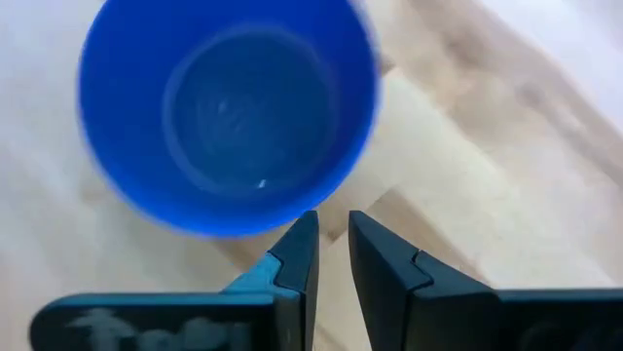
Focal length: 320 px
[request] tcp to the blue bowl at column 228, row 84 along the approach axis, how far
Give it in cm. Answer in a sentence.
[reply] Looking down the gripper's axis, the fingertips are behind the blue bowl at column 228, row 84 by 7.0cm.
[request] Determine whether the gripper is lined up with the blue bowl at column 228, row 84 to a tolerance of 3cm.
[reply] no
